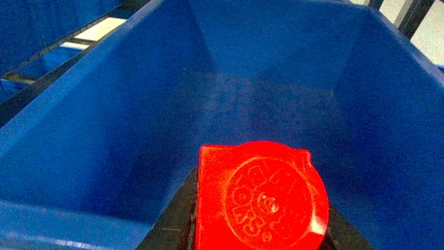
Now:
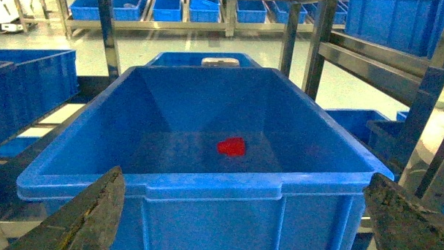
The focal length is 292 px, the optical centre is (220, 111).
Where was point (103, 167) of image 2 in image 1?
[116, 132]
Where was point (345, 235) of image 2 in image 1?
out of view
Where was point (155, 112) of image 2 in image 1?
[200, 47]
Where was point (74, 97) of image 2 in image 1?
[115, 10]
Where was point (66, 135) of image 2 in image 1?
[46, 98]
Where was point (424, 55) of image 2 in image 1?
out of view
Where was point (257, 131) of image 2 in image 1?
[326, 89]
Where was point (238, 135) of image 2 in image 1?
[300, 92]
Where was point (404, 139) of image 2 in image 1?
out of view
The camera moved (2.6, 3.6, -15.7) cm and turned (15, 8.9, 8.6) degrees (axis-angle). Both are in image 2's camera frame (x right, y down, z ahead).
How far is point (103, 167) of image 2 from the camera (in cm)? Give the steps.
In image 1: (116, 132)
Lens distortion: small
With the camera's turn undone = (116, 132) rotated by (-15, -8.9, -8.6) degrees = (64, 239)
Parallax in y = 239 − 167 = 72 px
Pixels from centre = 239 − 111 = 128 px
Depth = (focal length × move down − pixels from centre × move ahead) ÷ parallax = (292 × 3.6 − 128 × (-15.7)) ÷ 72 = (1051.2 − (-2009.6)) ÷ 72 = 3060.8 ÷ 72 = 42.5 cm
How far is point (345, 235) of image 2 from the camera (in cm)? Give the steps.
In image 1: out of view, so can't triangulate
Depth by eye ≈ 30.4 cm
